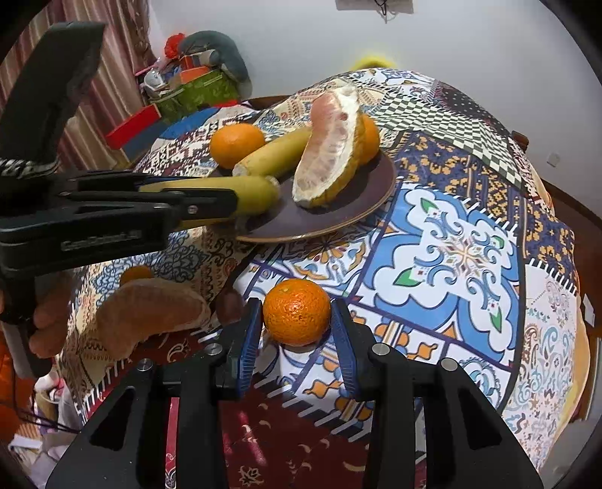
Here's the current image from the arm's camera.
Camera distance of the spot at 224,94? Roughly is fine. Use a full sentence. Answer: Looking through the camera, the spot at 224,94 is about 132 cm away.
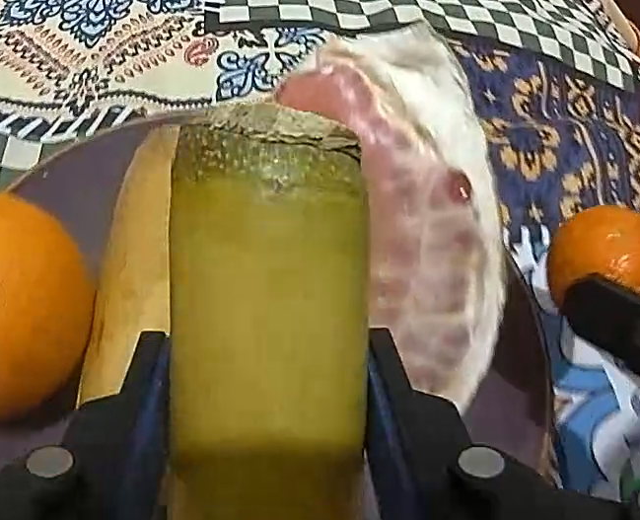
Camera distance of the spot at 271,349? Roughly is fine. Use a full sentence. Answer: Looking through the camera, the spot at 271,349 is about 10 cm away.
